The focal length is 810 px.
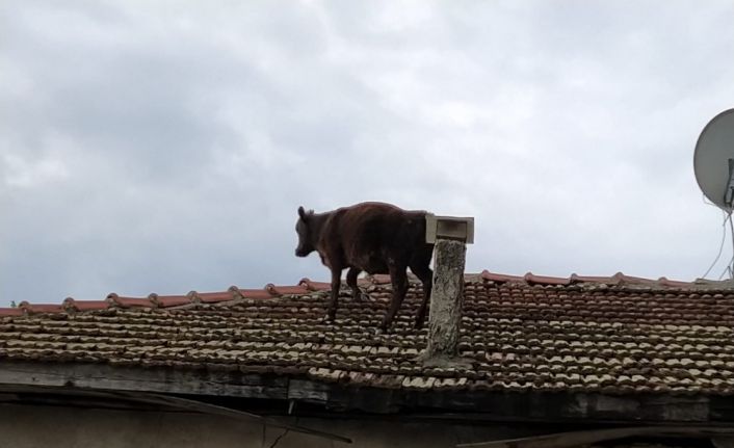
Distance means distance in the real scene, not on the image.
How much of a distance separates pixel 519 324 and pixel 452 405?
2077mm

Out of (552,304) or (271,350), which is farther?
(552,304)

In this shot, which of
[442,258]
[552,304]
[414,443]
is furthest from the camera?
[552,304]

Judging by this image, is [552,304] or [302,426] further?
[552,304]

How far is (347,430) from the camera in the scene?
18.5ft

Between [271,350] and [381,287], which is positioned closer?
[271,350]

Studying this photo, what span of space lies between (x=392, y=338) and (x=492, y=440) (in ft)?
4.90

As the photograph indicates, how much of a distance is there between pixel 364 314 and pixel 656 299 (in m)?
3.14

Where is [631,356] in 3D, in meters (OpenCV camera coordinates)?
(2.02, 1.01, 6.20)

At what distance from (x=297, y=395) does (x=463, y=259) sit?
1873 mm

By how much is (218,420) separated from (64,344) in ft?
4.82

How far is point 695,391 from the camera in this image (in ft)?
16.9

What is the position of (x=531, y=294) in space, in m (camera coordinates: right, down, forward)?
(1.75, 0.75, 8.63)

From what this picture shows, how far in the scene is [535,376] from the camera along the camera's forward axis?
5.46m

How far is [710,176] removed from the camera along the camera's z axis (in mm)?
9898

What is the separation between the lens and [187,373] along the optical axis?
5648 mm

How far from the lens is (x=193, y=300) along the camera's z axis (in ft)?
26.8

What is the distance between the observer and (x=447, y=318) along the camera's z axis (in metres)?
6.23

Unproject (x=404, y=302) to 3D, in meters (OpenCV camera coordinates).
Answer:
(0.39, 0.80, 8.23)

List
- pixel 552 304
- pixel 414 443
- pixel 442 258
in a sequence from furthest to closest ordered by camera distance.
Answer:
pixel 552 304 > pixel 442 258 > pixel 414 443

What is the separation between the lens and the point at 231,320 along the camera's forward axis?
7.36 metres

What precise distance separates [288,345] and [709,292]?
4904mm

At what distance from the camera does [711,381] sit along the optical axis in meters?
5.39
